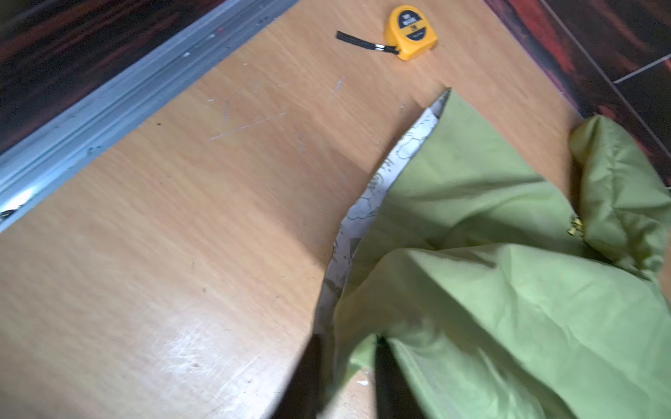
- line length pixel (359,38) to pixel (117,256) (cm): 34
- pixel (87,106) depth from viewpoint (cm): 25
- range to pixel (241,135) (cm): 24
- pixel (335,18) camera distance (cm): 30
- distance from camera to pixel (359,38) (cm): 30
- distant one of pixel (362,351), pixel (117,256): pixel (117,256)
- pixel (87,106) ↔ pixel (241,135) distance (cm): 16
